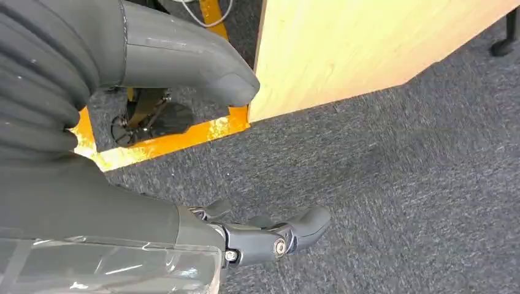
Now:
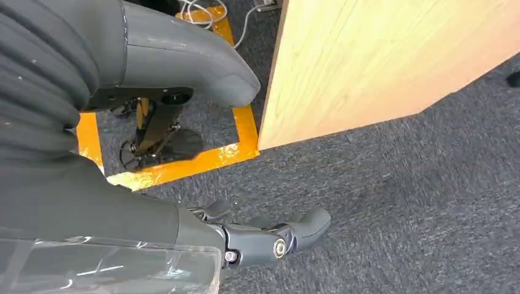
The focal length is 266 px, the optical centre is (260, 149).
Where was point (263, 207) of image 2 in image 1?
[255, 177]
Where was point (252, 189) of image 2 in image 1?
[244, 160]
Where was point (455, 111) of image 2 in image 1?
[439, 81]
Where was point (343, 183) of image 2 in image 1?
[330, 153]
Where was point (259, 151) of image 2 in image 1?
[249, 123]
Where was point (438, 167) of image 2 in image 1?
[421, 135]
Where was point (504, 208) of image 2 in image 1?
[480, 172]
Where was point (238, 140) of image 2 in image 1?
[228, 113]
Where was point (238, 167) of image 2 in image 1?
[229, 139]
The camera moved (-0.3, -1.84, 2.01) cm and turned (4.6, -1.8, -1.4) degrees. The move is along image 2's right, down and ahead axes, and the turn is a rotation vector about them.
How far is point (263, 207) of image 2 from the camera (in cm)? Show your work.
In image 1: (255, 177)
Lens distortion: small
With the camera's turn undone = (255, 177) rotated by (-4.6, 1.8, 1.4) degrees = (262, 199)
Parallax in y = 199 − 207 = -8 px, too small to triangulate
Depth by eye ≈ 74.2 cm
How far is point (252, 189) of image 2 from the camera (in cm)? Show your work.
In image 1: (244, 160)
Lens distortion: small
With the camera's turn undone = (244, 160) rotated by (-4.6, 1.8, 1.4) degrees = (252, 181)
Parallax in y = 181 − 189 = -8 px, too small to triangulate
Depth by eye ≈ 75.3 cm
